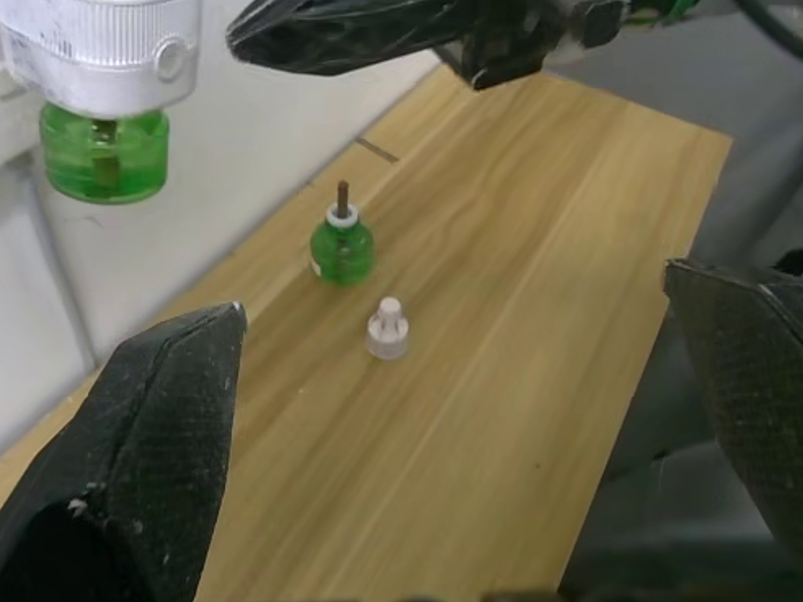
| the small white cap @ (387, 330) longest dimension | 3.8 cm |
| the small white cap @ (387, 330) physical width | 2.5 cm |
